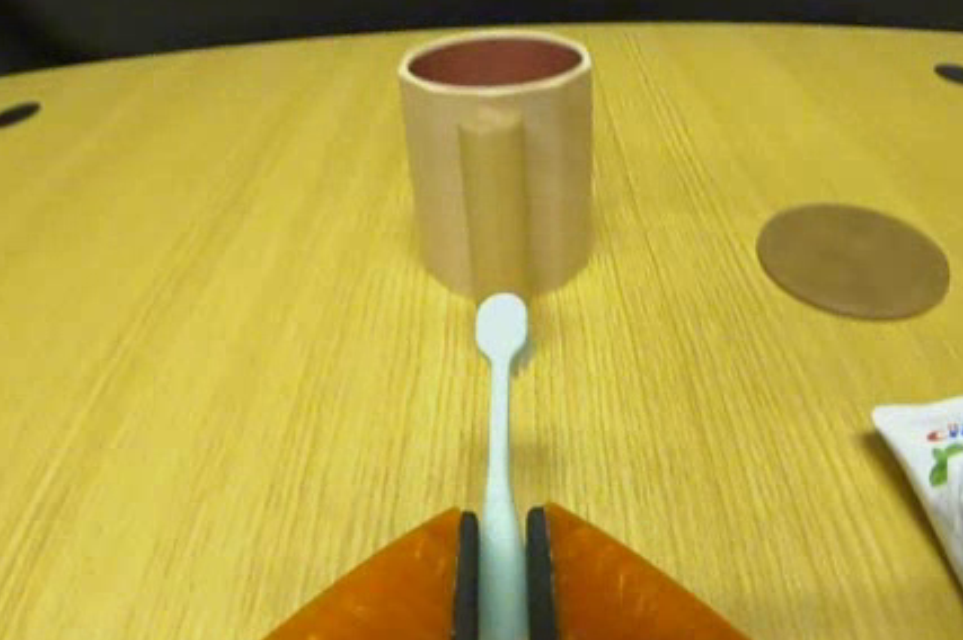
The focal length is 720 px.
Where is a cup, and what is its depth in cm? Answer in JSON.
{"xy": [519, 93], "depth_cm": 22.6}
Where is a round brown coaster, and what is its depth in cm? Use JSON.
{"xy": [840, 251], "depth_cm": 28.9}
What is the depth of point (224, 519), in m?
0.186
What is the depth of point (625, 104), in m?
0.436
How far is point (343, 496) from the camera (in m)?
0.195
